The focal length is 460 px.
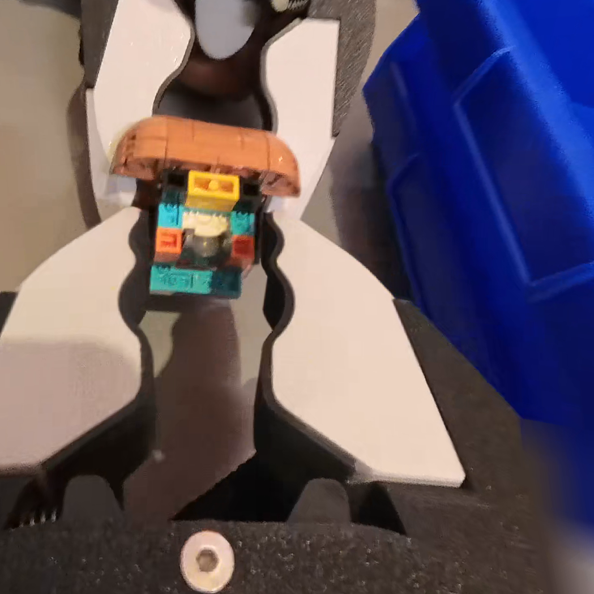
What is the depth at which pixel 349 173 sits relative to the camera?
0.824ft

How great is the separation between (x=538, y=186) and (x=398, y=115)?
0.286 feet

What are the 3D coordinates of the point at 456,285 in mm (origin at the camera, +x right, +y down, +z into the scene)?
(55, -6, 182)

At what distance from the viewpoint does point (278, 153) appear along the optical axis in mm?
144

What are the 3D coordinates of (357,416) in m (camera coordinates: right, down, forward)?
(0.008, 0.018, 0.076)

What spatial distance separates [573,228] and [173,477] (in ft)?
0.472

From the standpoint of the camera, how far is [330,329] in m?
0.091

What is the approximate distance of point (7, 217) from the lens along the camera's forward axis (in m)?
0.169

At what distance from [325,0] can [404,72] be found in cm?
7.3

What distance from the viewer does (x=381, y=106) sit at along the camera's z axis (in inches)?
8.84

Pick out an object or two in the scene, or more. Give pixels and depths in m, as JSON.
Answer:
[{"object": "silver screw", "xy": [206, 562], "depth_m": 0.056}]

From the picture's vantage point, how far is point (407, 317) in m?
0.097

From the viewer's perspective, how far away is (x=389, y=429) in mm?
76

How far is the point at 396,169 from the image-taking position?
0.212 meters
